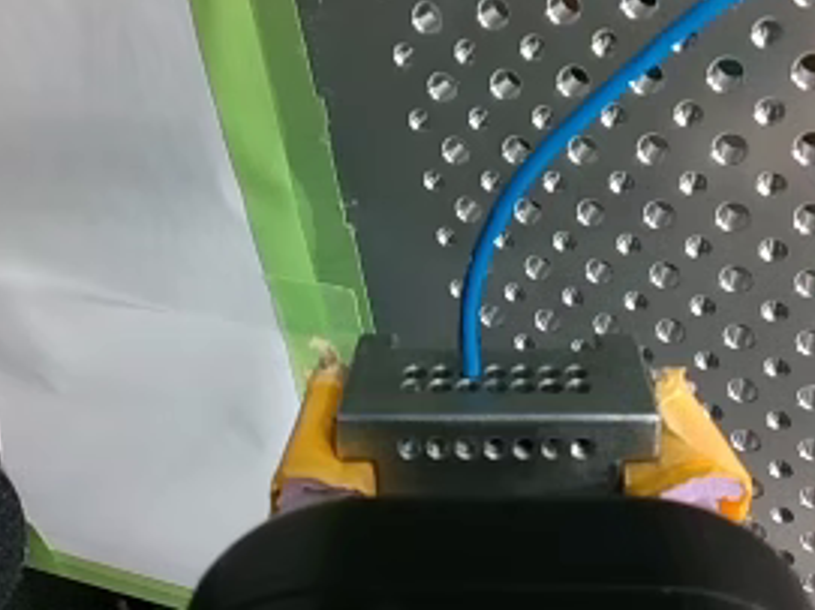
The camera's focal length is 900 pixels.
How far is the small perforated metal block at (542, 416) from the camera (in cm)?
10.4
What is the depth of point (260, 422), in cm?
39.0
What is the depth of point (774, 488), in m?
0.293
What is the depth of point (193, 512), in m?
0.457
